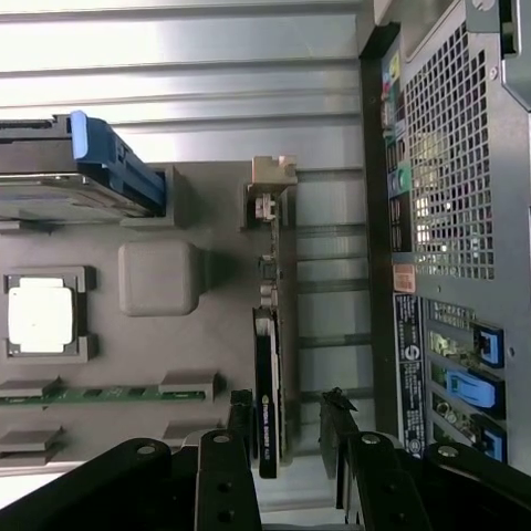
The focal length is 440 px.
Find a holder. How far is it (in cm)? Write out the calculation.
Location: (31, 444)
Edges: (27, 429), (27, 466)
Span in pixels = 466 - 429 = 37 px
Physical span ≈ 2.5 cm
Depth = focal length × physical span / span in pixels = 440 × 2.5 / 37 = 29.7 cm
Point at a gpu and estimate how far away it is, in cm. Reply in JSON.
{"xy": [264, 383], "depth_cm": 23.3}
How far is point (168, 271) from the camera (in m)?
0.17
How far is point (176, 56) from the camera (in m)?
0.31
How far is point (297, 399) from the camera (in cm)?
31.6
